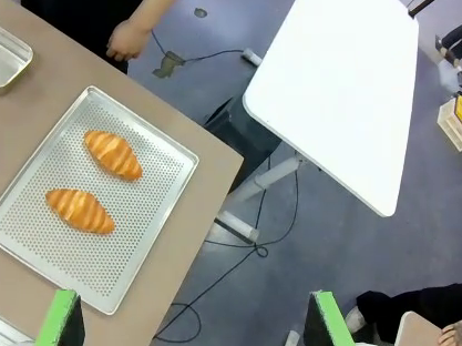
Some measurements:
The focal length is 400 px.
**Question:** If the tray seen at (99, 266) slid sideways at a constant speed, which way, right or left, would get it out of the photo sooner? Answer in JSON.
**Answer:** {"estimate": "left"}

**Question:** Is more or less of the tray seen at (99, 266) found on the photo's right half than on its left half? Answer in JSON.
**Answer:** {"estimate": "less"}

